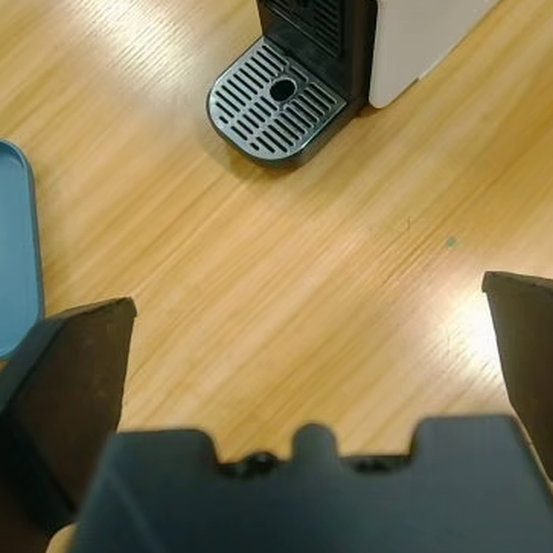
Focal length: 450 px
Verify: width of the drip tray seen at (x=273, y=110) > 0.1 meters?
Options: Yes | No

No

